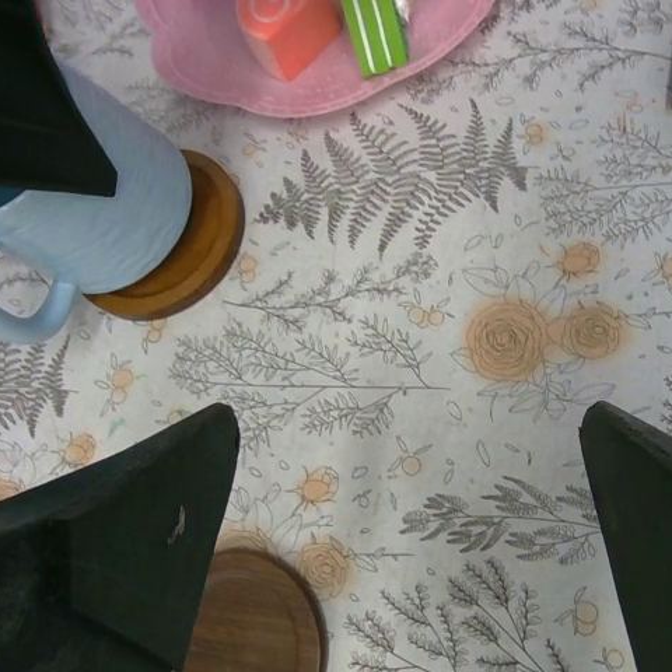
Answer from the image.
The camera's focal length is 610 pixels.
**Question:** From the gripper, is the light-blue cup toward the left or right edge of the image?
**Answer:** Left

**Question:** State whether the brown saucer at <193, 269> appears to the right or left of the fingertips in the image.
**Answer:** Left

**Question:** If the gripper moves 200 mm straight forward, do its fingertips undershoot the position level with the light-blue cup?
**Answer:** No

